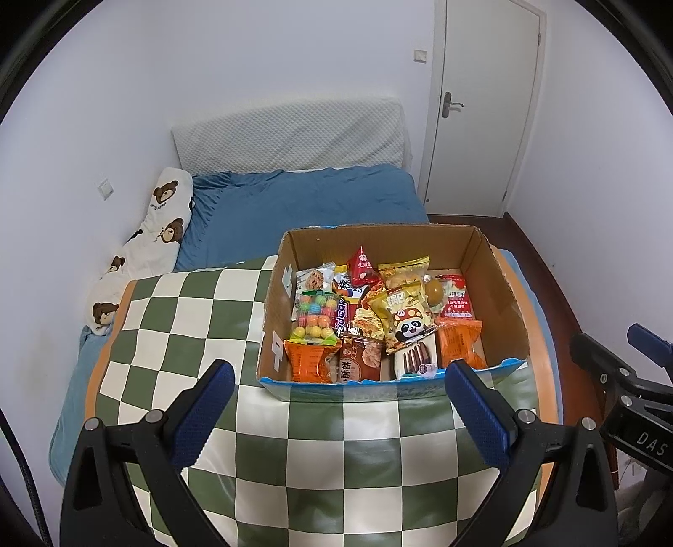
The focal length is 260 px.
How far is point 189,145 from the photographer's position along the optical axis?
1.29 m

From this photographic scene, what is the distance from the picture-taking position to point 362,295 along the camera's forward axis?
39.6 centimetres

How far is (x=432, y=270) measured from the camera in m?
0.47

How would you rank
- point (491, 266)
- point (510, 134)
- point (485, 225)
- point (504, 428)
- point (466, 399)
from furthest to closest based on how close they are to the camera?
1. point (485, 225)
2. point (510, 134)
3. point (491, 266)
4. point (466, 399)
5. point (504, 428)

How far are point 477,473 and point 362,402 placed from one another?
205 mm

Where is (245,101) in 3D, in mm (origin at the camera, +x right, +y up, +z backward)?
(-555, 1093, -1195)

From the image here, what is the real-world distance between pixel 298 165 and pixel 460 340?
4.834 ft

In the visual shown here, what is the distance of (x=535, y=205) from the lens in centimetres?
148.6

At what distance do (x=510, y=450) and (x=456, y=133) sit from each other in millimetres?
1860

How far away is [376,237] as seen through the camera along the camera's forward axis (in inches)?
16.17

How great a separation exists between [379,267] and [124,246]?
1.21 metres

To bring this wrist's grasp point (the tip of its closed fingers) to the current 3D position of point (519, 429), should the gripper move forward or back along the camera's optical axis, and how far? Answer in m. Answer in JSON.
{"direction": "back", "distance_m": 0.074}

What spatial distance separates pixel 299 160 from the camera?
4.796ft

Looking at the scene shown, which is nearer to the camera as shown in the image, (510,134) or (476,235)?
(476,235)

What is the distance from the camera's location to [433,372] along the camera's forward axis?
318mm

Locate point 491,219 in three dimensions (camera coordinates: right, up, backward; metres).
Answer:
(1.325, 0.552, -1.902)

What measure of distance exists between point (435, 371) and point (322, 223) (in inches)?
36.18

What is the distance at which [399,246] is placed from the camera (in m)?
0.42

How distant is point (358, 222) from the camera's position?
1114 millimetres

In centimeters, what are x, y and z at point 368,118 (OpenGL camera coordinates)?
(18.4, 97.3, -129.7)

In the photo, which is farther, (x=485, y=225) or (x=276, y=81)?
(x=485, y=225)

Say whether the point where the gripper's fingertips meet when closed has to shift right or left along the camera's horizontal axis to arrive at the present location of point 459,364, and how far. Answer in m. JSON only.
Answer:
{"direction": "right", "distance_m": 0.052}

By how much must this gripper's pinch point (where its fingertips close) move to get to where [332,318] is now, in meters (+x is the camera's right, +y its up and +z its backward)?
(-0.007, -0.015, -0.235)

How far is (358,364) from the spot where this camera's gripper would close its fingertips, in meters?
0.22

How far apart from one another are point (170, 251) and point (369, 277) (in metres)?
1.00

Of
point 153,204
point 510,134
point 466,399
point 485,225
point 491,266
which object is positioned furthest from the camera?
point 485,225

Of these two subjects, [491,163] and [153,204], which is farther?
[491,163]
